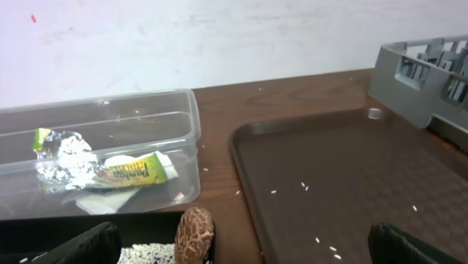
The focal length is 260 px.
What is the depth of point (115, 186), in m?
0.270
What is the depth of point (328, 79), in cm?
63.5
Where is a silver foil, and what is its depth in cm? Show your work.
Position in the image: (69, 166)
Endpoints: (36, 166), (93, 154)
Apparent size = sqrt((93 - 36)**2 + (166 - 154)**2) = 58 px
Real size ~ 4.9 cm
Depth = focal length * real size / apparent size = 260 * 4.9 / 58 = 22.0 cm
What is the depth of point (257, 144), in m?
0.414
